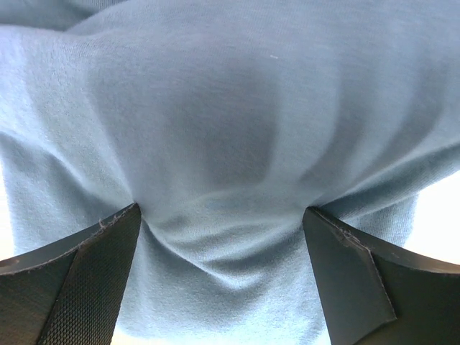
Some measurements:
Q: How far away from the fingertips is the cloth at (228, 116)?
A: 0.051 m away.
